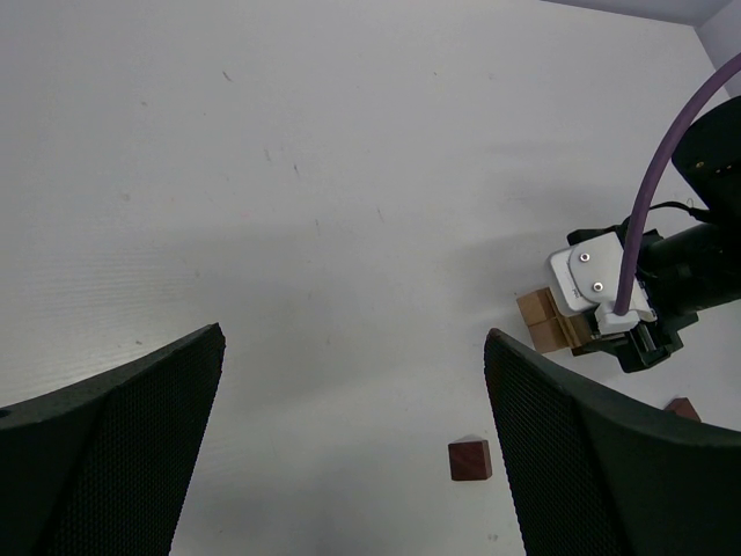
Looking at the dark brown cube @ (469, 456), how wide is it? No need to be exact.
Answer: Approximately 3 centimeters.
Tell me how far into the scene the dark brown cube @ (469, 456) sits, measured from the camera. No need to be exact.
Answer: Approximately 38 centimeters.
